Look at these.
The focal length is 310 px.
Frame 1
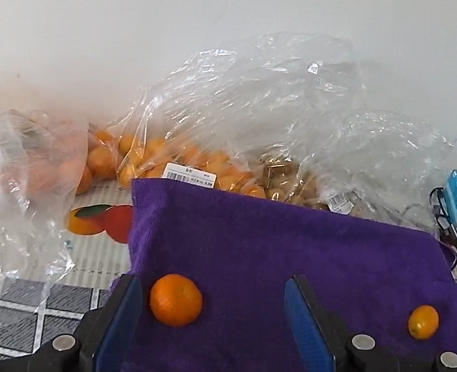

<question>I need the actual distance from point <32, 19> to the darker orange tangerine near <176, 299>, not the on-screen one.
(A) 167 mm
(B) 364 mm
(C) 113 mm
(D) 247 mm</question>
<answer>(B)</answer>
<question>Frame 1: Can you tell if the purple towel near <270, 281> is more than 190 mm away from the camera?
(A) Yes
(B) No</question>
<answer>(A)</answer>
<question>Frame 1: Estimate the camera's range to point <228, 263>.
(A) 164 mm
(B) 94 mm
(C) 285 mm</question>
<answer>(C)</answer>
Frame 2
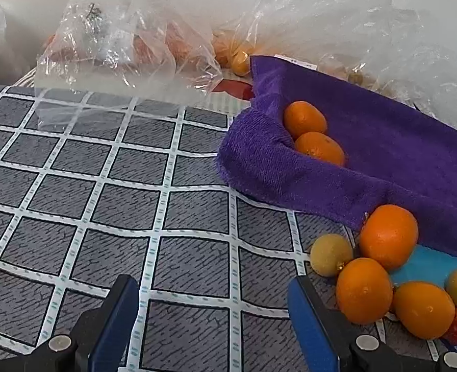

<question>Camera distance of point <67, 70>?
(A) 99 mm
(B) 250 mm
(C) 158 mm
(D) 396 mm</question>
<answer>(B)</answer>
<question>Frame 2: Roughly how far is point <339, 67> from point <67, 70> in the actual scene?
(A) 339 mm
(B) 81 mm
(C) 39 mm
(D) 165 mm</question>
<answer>(A)</answer>
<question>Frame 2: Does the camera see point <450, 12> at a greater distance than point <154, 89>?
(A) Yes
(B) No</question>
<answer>(A)</answer>
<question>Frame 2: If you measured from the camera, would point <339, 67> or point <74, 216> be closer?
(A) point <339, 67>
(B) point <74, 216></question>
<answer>(B)</answer>
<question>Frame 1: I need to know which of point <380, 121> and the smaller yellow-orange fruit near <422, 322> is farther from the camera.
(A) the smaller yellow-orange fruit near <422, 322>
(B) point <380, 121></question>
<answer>(B)</answer>
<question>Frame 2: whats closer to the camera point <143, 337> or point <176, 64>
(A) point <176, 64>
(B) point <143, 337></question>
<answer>(B)</answer>
